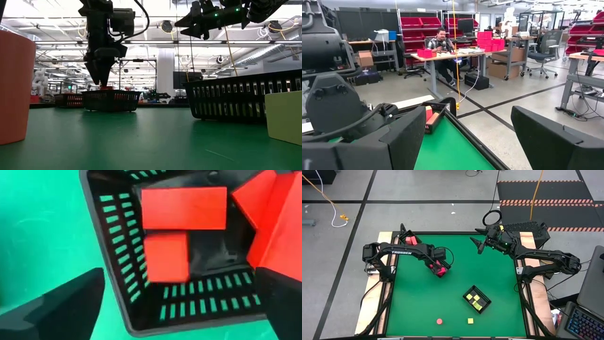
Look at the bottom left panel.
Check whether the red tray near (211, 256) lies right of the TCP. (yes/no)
Yes
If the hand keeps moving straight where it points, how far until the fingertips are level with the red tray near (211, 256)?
70 mm
